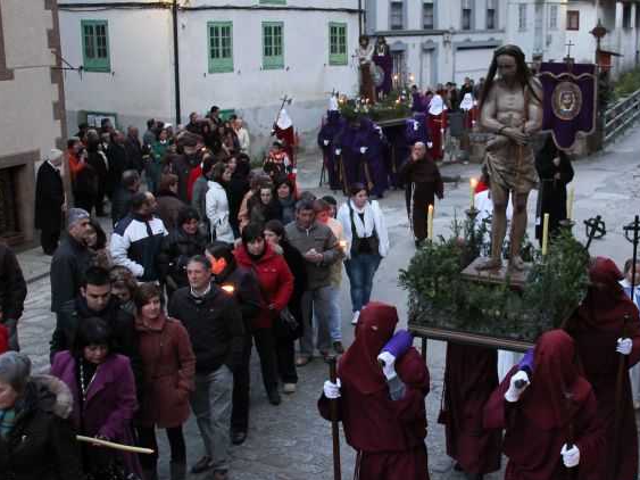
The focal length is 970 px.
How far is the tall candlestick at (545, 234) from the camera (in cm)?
733.2
